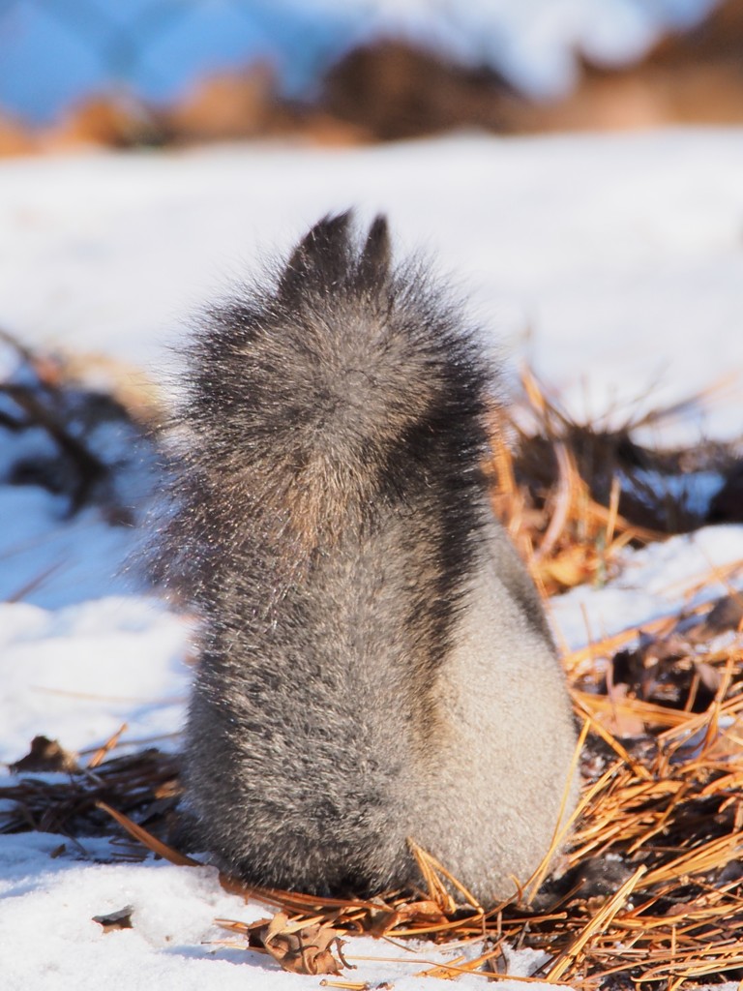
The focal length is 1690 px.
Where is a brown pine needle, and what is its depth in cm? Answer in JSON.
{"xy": [149, 838], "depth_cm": 53.6}
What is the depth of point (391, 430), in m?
0.45
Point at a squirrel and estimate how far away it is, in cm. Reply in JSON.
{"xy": [357, 588], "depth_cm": 45.6}
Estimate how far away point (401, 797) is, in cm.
47.2
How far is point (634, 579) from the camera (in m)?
0.69
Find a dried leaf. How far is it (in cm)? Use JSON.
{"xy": [303, 945], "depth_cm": 46.6}
